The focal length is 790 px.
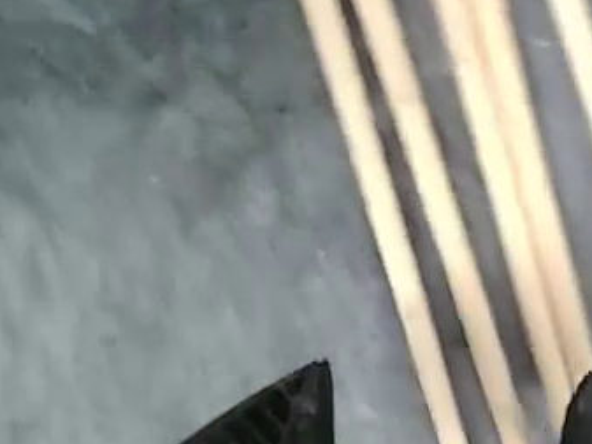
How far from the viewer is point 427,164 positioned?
14.4 cm

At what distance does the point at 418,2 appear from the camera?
0.139 metres

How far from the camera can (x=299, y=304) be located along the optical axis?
156 millimetres

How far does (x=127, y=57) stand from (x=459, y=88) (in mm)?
59

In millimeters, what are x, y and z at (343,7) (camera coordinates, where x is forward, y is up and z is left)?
(140, 37, -8)

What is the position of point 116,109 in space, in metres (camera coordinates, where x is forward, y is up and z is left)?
(0.150, 0.020, 0.032)

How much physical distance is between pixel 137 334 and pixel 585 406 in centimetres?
8.8

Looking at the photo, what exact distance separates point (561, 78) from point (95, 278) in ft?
0.313

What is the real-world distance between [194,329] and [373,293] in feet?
0.119

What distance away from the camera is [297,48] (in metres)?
0.143

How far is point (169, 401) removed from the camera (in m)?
0.165

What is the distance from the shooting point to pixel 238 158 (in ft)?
0.491

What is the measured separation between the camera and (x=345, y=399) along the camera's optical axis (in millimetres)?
161

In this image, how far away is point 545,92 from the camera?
0.141 metres

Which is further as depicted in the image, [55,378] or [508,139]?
[55,378]

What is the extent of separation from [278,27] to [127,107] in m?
0.031

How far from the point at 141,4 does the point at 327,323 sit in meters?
0.067

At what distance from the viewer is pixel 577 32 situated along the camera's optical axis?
13.7 cm

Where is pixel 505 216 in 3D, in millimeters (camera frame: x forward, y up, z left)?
(145, 1, -39)
